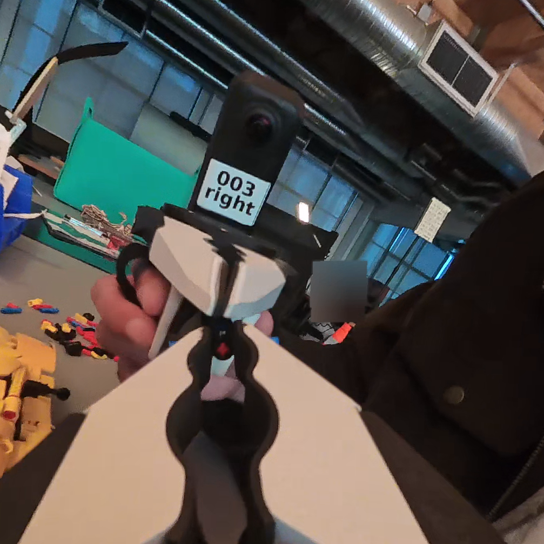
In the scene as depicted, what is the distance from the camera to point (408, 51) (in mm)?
3920

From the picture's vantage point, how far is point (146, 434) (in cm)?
8.1

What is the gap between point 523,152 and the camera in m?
4.449

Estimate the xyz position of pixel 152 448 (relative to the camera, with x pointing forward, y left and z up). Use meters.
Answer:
(0.078, 0.024, -0.035)

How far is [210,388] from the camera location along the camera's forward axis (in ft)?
0.829

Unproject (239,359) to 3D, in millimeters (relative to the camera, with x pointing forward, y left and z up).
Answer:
(125, 10, -27)

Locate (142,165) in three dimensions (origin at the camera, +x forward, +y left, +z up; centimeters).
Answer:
(143.9, 41.9, 30.6)

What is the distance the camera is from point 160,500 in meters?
0.066

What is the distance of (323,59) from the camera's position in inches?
226.87

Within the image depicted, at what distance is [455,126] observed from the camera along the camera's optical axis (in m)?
4.436

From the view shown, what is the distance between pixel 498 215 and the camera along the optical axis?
1.239 feet

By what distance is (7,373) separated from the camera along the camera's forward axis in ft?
0.625
